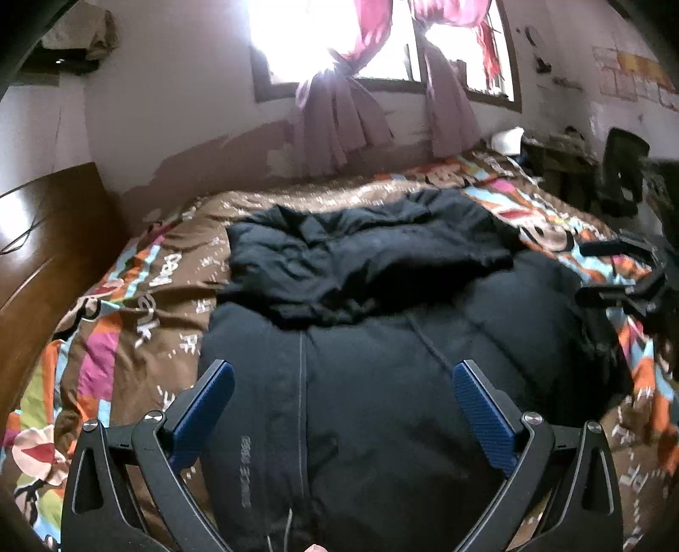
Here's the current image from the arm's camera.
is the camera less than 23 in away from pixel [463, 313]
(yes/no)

yes

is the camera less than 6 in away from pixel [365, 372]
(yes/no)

no

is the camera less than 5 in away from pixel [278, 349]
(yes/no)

no

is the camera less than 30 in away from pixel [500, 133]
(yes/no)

no

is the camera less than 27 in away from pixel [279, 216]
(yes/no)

yes

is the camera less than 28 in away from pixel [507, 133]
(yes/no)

no

